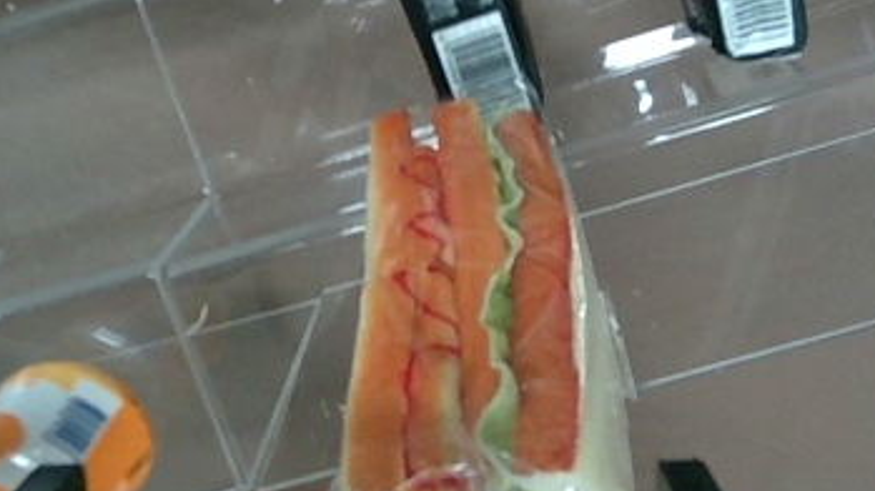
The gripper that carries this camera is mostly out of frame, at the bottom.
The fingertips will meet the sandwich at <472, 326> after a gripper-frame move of 0.6 inches to the right, 0.4 inches up and 1.8 inches forward.
